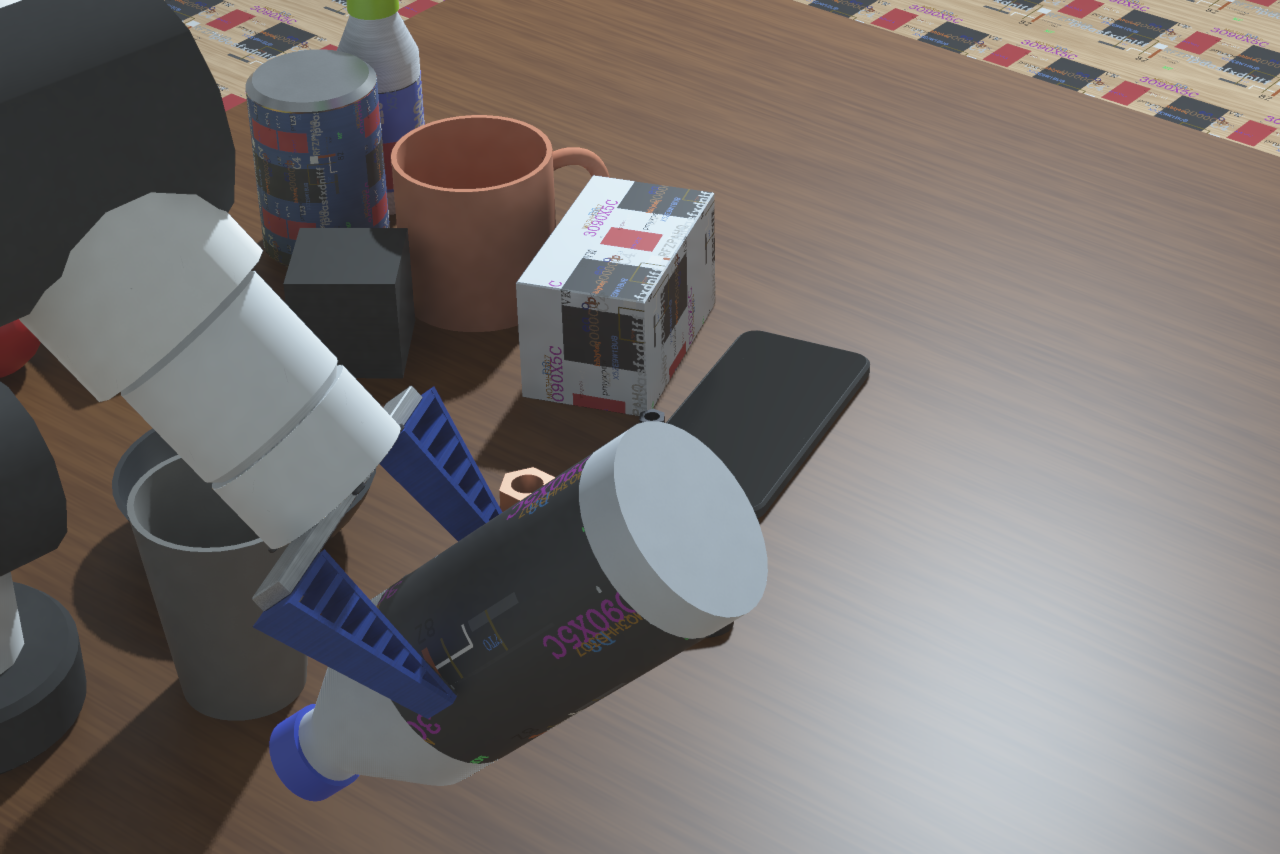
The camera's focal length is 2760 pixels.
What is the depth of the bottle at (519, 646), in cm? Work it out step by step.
Real span ≈ 6.5 cm
Opposite edges: (453, 545), (566, 719)
Span in pixels = √((566 − 453)² + (719 − 545)²) = 207 px
Distance from the camera = focal length × real span ÷ span in pixels = 2760 × 6.5 ÷ 207 = 86.7 cm
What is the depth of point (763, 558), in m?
0.850
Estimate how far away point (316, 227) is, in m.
1.569
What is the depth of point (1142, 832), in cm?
118.3
